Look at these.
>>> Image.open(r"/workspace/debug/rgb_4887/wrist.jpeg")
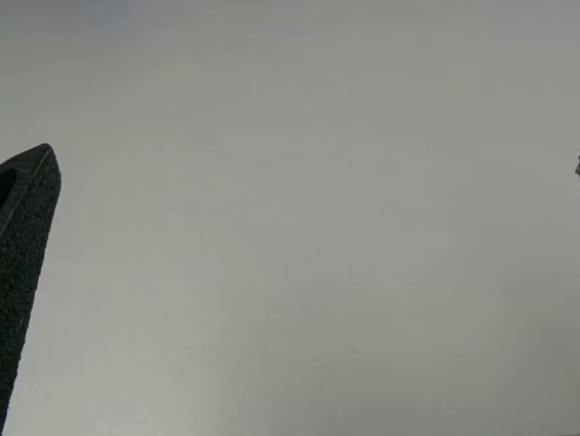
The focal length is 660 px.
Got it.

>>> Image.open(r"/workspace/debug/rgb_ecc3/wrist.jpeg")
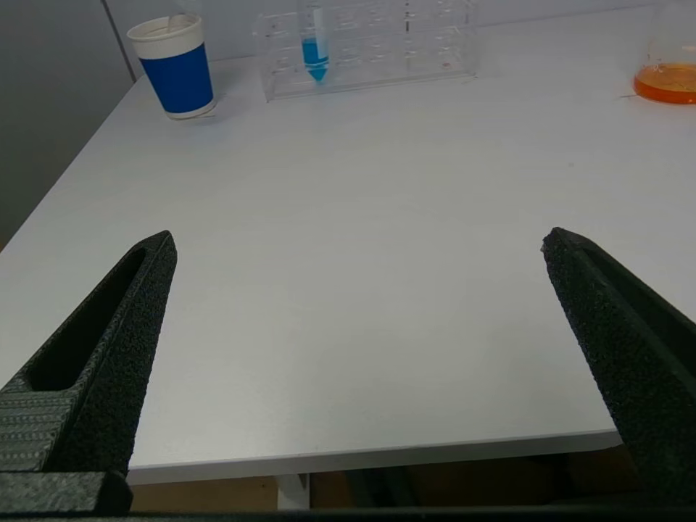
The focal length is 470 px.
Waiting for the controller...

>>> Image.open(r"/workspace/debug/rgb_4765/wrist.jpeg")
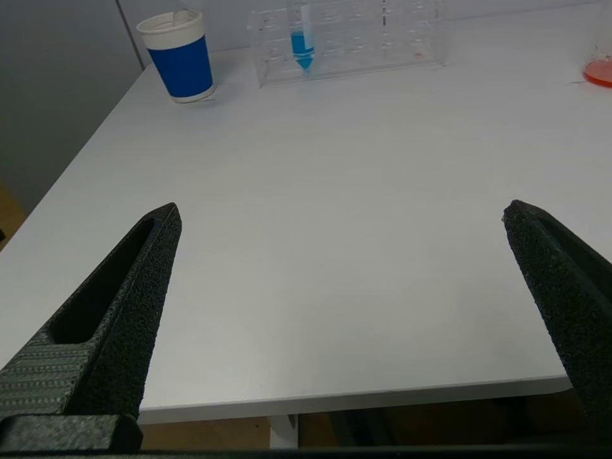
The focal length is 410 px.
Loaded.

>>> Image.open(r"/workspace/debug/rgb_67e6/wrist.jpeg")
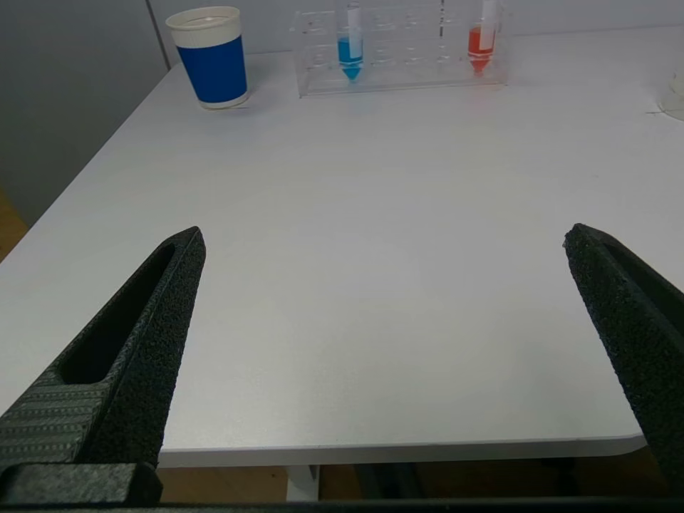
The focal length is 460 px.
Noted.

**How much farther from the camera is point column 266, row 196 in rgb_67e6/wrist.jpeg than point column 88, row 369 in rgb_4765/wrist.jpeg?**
31 cm

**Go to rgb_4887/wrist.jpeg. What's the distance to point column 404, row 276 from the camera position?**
27 cm

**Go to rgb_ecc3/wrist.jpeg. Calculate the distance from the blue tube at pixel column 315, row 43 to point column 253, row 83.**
11 cm

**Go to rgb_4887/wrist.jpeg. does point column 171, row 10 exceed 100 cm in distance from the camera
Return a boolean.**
False

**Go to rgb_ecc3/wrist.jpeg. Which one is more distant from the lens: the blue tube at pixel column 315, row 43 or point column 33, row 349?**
The blue tube at pixel column 315, row 43

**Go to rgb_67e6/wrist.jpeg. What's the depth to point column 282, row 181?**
40 cm

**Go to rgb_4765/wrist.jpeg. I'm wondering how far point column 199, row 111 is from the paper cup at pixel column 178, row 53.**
7 cm

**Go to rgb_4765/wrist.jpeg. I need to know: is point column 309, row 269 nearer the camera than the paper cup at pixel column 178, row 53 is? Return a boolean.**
True

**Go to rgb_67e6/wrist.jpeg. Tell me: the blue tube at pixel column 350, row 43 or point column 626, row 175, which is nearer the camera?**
Point column 626, row 175

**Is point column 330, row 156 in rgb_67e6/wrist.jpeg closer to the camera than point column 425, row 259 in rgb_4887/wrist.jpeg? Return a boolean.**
False

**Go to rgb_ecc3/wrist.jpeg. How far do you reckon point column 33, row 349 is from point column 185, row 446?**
14 cm

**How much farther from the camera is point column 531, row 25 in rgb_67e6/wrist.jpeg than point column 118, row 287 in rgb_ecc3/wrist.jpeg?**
52 cm

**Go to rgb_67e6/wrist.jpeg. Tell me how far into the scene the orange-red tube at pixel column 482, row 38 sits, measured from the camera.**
56 cm

